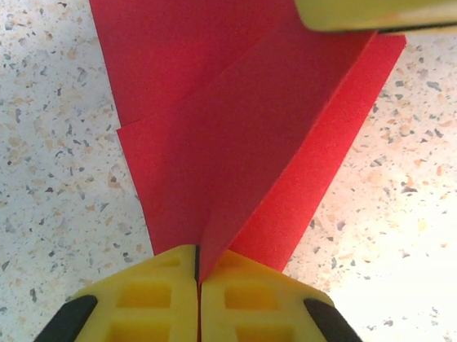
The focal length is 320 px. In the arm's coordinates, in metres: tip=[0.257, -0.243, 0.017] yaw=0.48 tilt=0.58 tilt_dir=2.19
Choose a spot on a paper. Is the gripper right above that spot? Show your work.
Paper: pixel (237, 114)
Where the gripper would land: (202, 256)
Error right in the image ~ 0.011 m
Error up in the image ~ 0.043 m
Image right, in the arm's axes = (cos(yaw), sin(yaw)) = (cos(0.48), sin(0.48)) = (0.887, 0.462)
Image up, in the arm's axes = (-sin(yaw), cos(yaw)) = (-0.462, 0.887)
Move = error right * image right + error up * image up = 0.011 * (0.887, 0.462) + 0.043 * (-0.462, 0.887) = (-0.010, 0.043) m
New position = tip + move = (0.257, -0.243) + (-0.010, 0.043) = (0.247, -0.200) m
Length of the move = sqrt((-0.010)**2 + 0.043**2) = 0.044 m
Lined up (within 0.02 m)? 0.044 >= 0.02, so no
